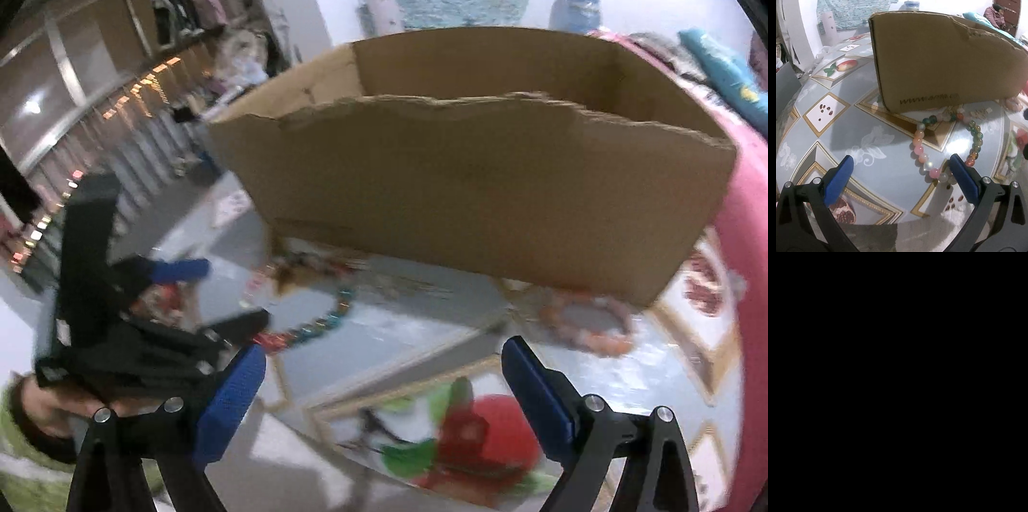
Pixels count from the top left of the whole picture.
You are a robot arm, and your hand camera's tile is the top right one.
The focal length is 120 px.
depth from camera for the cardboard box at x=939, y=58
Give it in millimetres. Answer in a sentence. From the viewpoint of this photo, the cardboard box at x=939, y=58 is 91 mm away.
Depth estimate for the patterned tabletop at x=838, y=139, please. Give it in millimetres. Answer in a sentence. Looking through the camera, the patterned tabletop at x=838, y=139 is about 131 mm away.
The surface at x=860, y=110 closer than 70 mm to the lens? no
